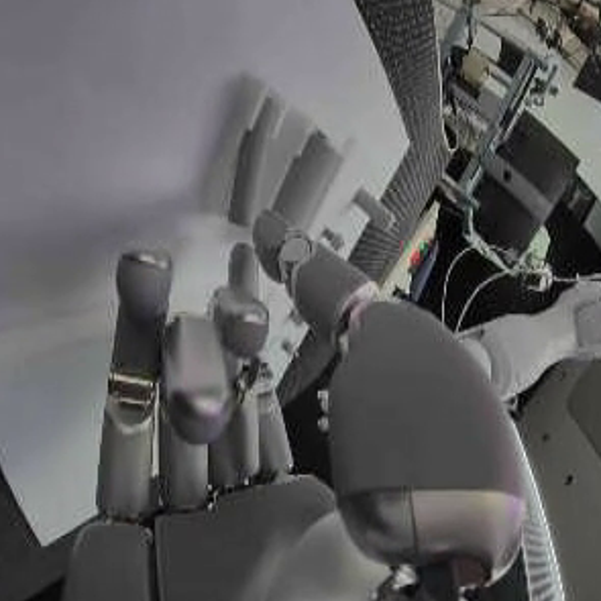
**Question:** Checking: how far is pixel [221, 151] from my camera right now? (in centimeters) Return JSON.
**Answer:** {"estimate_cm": 12.1}

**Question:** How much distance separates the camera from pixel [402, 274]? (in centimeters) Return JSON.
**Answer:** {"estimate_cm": 148.1}

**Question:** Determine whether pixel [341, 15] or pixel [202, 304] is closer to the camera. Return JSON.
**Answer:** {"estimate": "pixel [341, 15]"}

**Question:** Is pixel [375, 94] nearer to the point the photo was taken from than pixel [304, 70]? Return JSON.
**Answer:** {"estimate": false}

